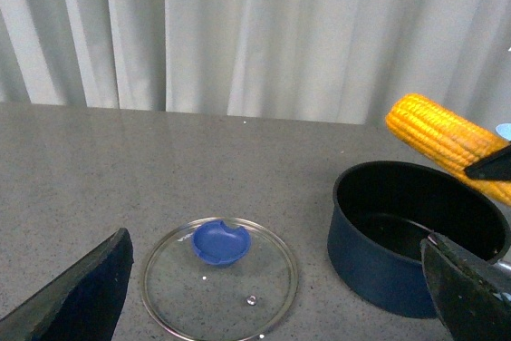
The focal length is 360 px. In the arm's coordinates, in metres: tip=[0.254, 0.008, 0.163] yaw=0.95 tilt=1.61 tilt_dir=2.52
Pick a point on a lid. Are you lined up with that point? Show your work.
Lid: pixel (220, 279)
Spot straight below the gripper: below the picture
Error right in the picture: about -0.023 m
Error up in the picture: about 0.210 m
Picture right, in the arm's axes = (cos(yaw), sin(yaw)) = (cos(0.95), sin(0.95)) = (0.582, 0.813)
Picture up, in the arm's axes = (-sin(yaw), cos(yaw)) = (-0.813, 0.582)
Move = error right * picture right + error up * picture up = -0.023 * (0.582, 0.813) + 0.210 * (-0.813, 0.582) = (-0.184, 0.104) m
New position = tip + move = (0.254, 0.008) + (-0.184, 0.104) = (0.070, 0.112) m
Length of the move = sqrt((-0.184)^2 + 0.104^2) = 0.211 m
Lined up (within 0.02 m)? 0.211 >= 0.02, so no
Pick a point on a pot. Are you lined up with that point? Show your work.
Pot: pixel (413, 235)
Spot straight below the gripper: below the picture
Error right in the picture: about 0.216 m
Error up in the picture: about 0.280 m
Picture right, in the arm's axes = (cos(yaw), sin(yaw)) = (cos(0.95), sin(0.95)) = (0.582, 0.813)
Picture up, in the arm's axes = (-sin(yaw), cos(yaw)) = (-0.813, 0.582)
Move = error right * picture right + error up * picture up = 0.216 * (0.582, 0.813) + 0.280 * (-0.813, 0.582) = (-0.102, 0.339) m
New position = tip + move = (0.254, 0.008) + (-0.102, 0.339) = (0.152, 0.347) m
Length of the move = sqrt((-0.102)^2 + 0.339^2) = 0.354 m
Lined up (within 0.02 m)? 0.354 >= 0.02, so no
